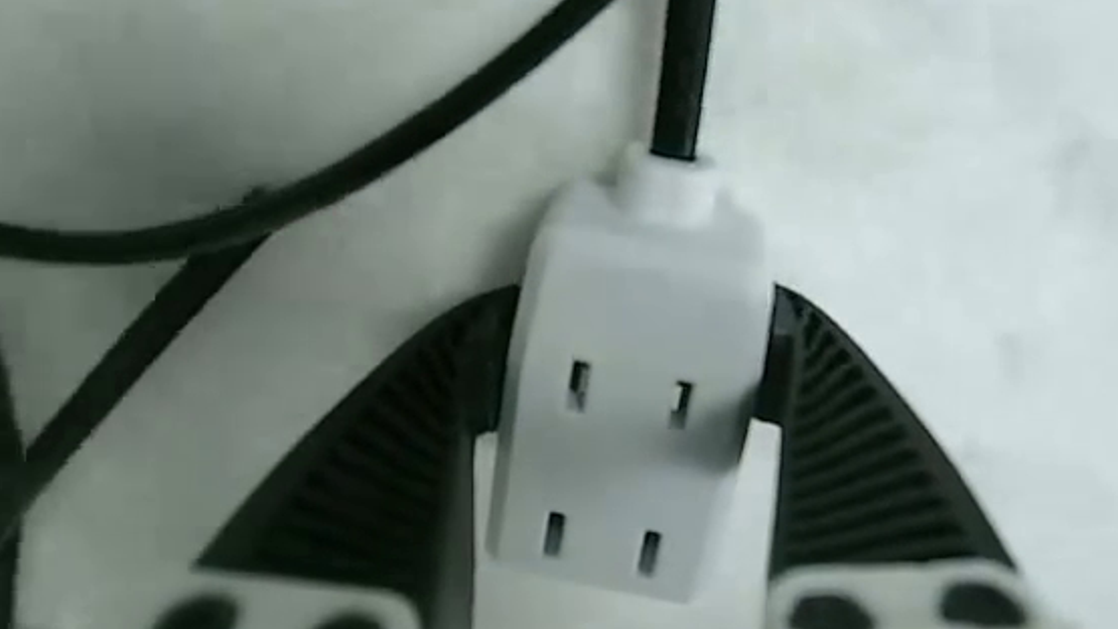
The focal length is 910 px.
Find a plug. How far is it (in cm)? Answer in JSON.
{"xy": [645, 305], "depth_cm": 11.9}
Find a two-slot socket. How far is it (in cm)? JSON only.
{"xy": [579, 386], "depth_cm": 12.6}
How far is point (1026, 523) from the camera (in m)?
0.163
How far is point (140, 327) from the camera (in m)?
0.132
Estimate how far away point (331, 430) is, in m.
0.101
